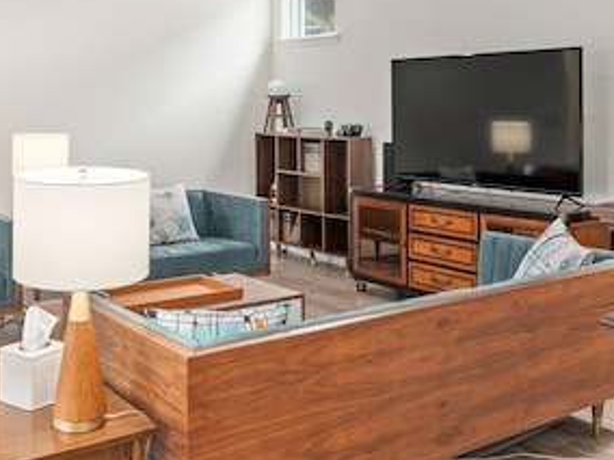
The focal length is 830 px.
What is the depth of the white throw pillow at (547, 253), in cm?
326.2
